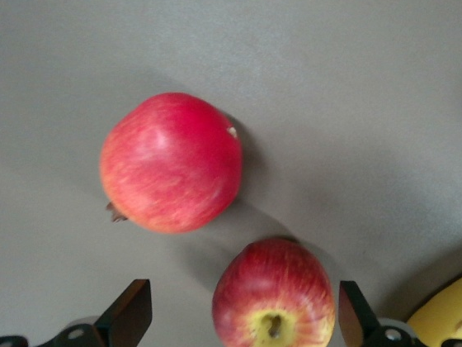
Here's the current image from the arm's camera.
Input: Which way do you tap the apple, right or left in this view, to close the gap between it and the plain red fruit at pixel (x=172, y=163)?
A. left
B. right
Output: A.
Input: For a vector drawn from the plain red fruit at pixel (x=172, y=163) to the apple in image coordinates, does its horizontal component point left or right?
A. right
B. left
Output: A.
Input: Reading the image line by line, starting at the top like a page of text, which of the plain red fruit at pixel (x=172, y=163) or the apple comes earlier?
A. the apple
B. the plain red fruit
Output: B.
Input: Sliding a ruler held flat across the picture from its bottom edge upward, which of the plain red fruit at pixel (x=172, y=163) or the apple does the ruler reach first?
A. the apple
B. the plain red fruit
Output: A.
